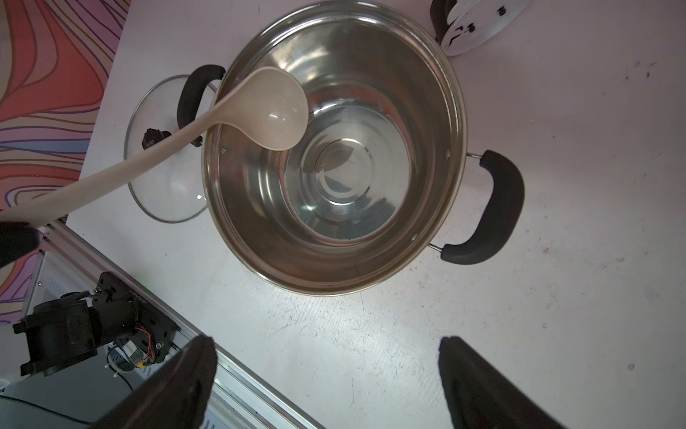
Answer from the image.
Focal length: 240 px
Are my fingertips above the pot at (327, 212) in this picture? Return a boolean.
False
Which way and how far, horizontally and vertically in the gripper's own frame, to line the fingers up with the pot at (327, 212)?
Left 0.8 centimeters and down 6.7 centimeters
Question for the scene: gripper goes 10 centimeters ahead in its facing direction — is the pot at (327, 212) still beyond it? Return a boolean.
True
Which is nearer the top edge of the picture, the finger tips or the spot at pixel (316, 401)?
The finger tips
